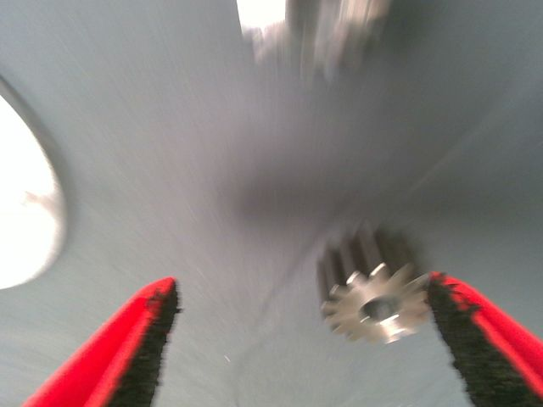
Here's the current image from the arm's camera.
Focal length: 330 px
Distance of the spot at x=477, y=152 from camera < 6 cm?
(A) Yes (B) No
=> B
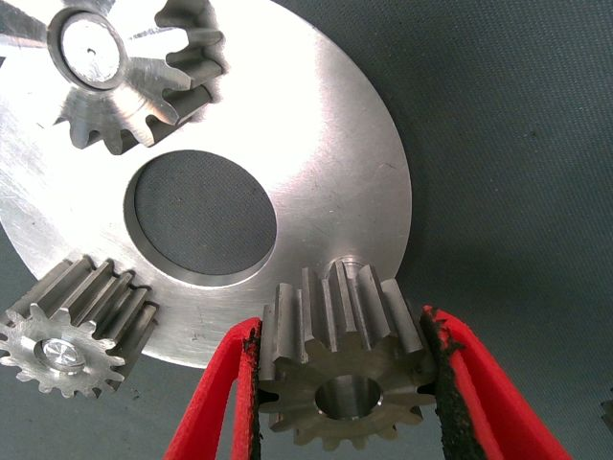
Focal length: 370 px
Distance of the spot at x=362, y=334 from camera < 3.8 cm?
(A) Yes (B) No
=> B
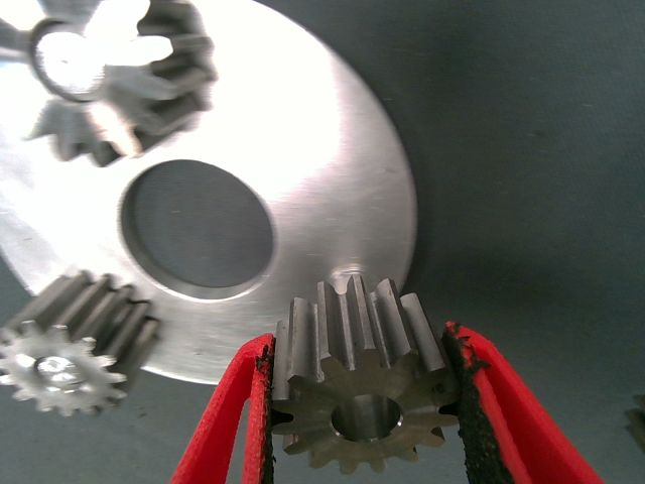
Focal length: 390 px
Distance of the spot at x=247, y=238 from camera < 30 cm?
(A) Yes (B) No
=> A
